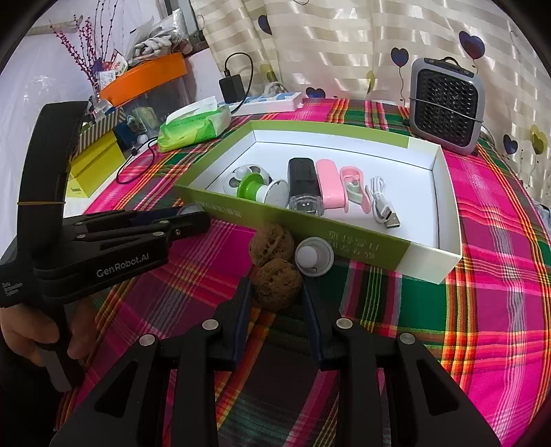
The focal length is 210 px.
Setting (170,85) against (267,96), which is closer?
(267,96)

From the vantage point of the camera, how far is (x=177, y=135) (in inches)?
13.05

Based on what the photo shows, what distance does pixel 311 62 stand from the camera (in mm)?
348

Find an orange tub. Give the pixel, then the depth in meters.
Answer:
[145, 77], 0.337 meters

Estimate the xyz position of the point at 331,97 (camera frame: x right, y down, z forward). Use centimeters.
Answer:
(13.4, -31.3, 41.4)

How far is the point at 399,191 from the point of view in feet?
0.57

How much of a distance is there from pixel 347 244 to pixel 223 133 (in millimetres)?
316

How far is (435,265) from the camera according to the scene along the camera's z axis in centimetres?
10.2

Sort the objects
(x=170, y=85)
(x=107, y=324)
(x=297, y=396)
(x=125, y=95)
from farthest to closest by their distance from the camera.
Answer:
(x=170, y=85) > (x=125, y=95) > (x=107, y=324) > (x=297, y=396)

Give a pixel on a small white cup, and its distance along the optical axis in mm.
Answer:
(314, 257), 117 mm

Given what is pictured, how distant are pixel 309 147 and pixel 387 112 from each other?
0.24 m

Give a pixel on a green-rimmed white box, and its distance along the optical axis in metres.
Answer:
(348, 241), 0.127 metres

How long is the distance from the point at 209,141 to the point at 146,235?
0.28 metres

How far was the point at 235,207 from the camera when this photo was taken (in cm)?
16.0

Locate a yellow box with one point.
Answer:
(93, 169)

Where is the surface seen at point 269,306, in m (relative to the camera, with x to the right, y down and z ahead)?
(-0.003, 0.042, 0.114)

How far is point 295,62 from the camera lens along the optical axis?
0.36 meters

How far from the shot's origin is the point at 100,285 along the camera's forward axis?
2.93 inches

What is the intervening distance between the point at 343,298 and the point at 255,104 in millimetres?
410

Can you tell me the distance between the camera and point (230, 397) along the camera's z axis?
0.307ft

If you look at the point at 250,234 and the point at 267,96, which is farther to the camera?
the point at 267,96
